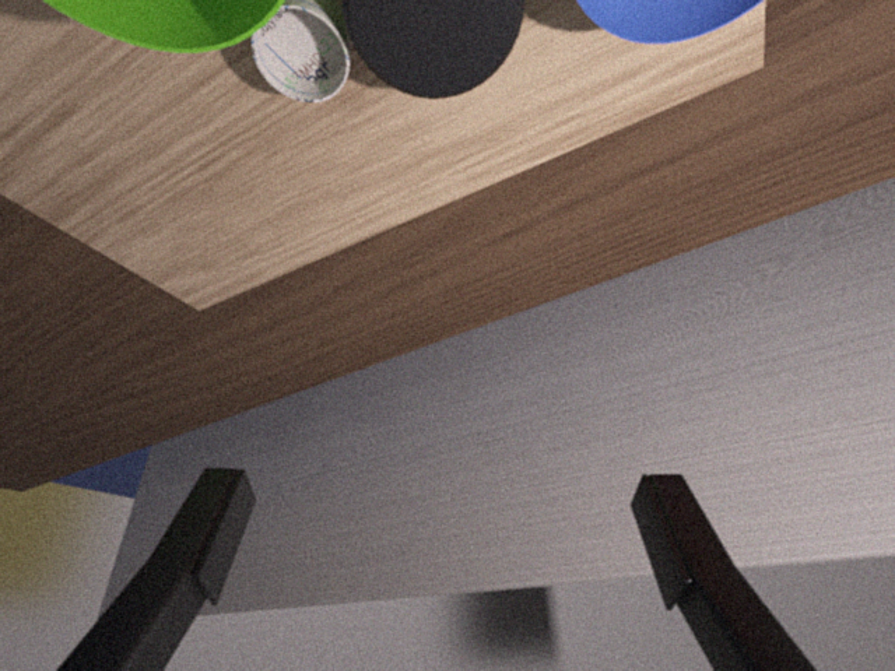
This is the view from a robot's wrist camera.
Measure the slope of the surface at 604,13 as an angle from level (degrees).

62 deg

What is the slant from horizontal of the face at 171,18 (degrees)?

89 deg

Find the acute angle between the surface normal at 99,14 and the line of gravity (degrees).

89 deg

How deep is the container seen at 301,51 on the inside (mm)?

19 millimeters

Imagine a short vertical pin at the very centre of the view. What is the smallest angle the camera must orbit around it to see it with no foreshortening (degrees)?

33 deg

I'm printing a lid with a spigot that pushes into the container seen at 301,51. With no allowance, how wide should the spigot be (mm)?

46 millimeters

